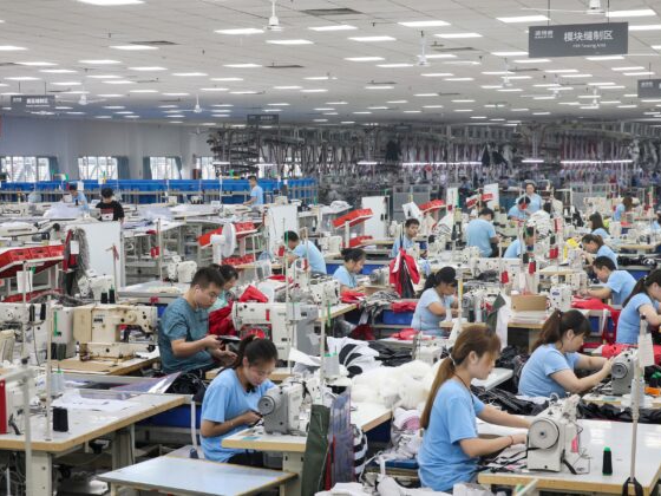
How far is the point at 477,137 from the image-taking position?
128 feet

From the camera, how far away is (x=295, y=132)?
3465cm

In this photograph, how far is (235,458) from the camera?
518 centimetres

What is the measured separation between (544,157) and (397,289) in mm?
26104

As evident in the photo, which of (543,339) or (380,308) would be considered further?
(380,308)

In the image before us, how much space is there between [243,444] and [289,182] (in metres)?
20.8

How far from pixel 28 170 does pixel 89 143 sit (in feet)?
6.83

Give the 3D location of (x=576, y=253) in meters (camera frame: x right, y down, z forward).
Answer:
(2.48, 0.05, 11.18)

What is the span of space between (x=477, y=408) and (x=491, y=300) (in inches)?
169

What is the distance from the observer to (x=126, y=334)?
7502 mm

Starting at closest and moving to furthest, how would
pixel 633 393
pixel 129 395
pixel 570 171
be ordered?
pixel 633 393
pixel 129 395
pixel 570 171

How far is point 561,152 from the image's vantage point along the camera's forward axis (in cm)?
3554

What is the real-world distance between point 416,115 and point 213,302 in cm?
2451

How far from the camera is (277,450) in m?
4.90

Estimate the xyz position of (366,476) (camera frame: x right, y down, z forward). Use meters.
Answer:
(0.15, 0.93, 4.50)

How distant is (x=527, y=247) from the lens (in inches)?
494

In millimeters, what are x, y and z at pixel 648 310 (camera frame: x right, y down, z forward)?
(2220, 432, 7740)

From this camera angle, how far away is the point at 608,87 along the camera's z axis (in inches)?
866

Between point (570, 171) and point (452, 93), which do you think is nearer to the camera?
point (452, 93)

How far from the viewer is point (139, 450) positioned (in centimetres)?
607

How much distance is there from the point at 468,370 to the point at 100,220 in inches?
412

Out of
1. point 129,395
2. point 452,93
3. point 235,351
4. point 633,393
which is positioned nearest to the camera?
point 633,393
